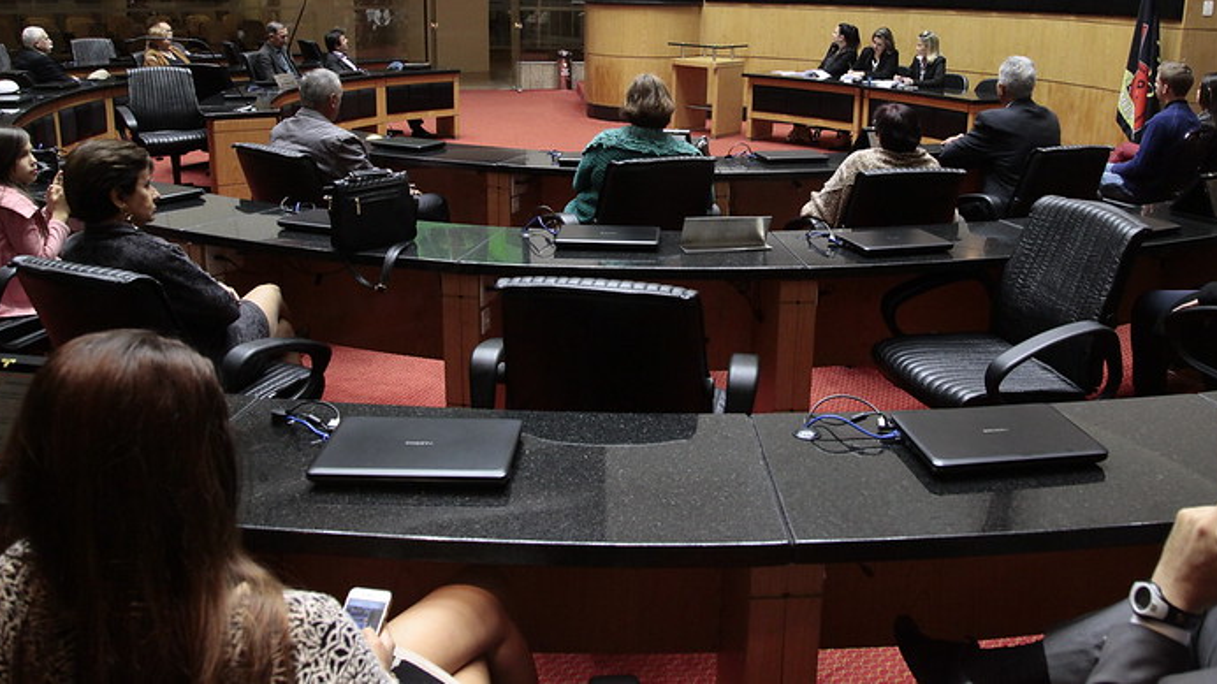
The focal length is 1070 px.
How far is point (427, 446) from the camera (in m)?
1.94
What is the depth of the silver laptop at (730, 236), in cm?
358.0
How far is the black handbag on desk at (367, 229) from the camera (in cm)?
356.1
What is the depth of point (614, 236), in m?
3.61
